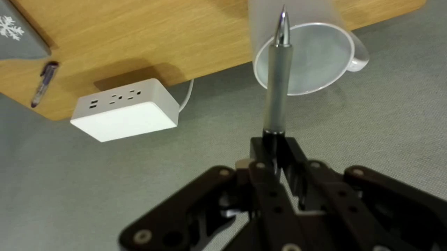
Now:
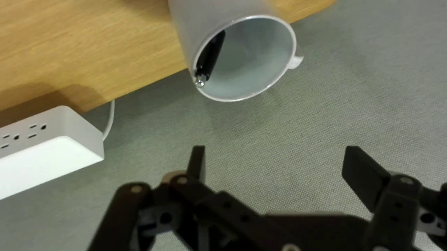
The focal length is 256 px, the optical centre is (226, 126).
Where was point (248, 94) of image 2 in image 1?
[303, 90]
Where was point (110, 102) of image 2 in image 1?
[190, 81]
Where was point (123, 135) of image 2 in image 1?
[195, 111]
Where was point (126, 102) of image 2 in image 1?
[203, 83]
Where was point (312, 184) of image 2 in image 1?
hidden
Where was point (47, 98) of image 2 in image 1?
[144, 71]
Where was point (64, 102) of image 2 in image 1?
[155, 76]
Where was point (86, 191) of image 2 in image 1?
[160, 151]
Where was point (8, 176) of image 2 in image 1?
[111, 126]
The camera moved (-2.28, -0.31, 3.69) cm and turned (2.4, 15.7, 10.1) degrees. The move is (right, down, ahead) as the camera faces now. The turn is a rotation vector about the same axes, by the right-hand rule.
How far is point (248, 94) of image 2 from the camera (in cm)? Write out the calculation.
Match in image 1: (303, 90)
Lens distortion: small
Corrected for the turn = (303, 90) rotated by (-2.4, -15.7, -10.1) degrees = (225, 96)
Parallax in x = 225 - 248 = -23 px
Pixels from centre = 225 - 226 = -1 px
Depth = (focal length * move right - pixels from centre * move ahead) / parallax = (256 * (-2.28) - (-1) * 3.69) / (-23) = (-583.68 - (-3.69)) / (-23) = -579.99 / (-23) = 25.2 cm
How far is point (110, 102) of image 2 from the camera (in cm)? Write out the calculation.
Match in image 1: (190, 81)
Lens distortion: small
Corrected for the turn = (190, 81) rotated by (-2.4, -15.7, -10.1) degrees = (107, 103)
Parallax in x = 107 - 110 = -3 px, too small to triangulate
Depth by eye ≈ 41.5 cm
